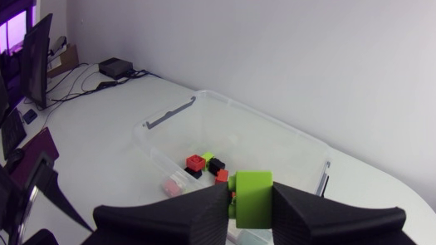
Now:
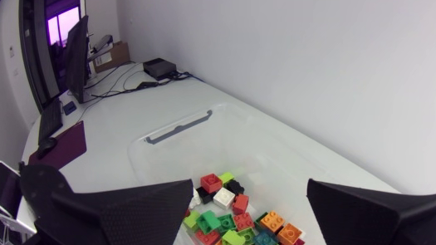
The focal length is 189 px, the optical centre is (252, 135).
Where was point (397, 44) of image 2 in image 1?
[341, 38]
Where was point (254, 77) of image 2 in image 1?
[213, 70]
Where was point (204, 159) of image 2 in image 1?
[189, 141]
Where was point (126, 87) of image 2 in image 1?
[85, 89]
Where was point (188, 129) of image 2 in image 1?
[177, 114]
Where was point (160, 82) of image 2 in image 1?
[119, 81]
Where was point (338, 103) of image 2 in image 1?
[291, 87]
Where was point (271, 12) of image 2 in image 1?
[231, 11]
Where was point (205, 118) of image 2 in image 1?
[189, 103]
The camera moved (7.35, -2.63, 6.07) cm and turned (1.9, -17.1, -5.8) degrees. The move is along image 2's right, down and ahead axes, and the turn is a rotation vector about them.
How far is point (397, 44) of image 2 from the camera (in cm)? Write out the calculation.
Same point in image 1: (341, 38)
Lens distortion: too large to triangulate
Depth ≈ 27.6 cm
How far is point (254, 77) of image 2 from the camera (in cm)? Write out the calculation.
Same point in image 1: (213, 70)
Lens distortion: too large to triangulate
Depth ≈ 61.4 cm
